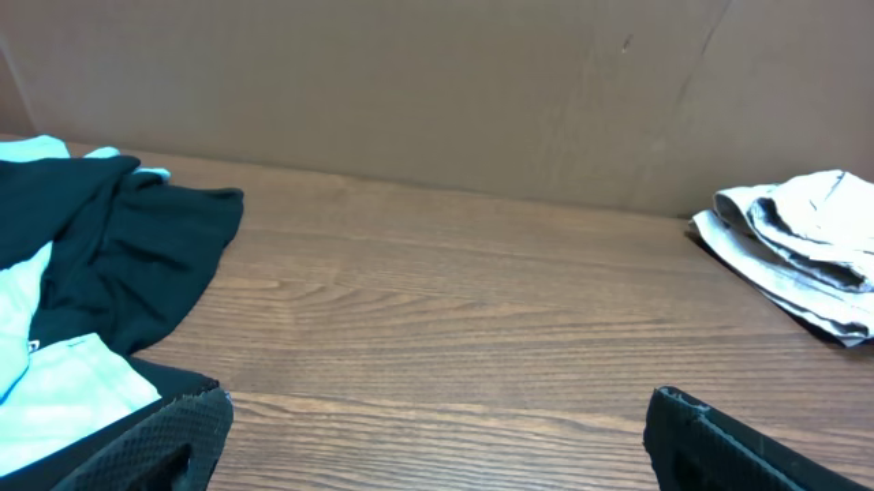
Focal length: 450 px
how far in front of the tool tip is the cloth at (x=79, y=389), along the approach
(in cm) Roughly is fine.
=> 11 cm
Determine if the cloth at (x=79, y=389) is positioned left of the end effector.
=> Yes
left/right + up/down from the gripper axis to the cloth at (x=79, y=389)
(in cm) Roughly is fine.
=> Left 20 cm / down 10 cm
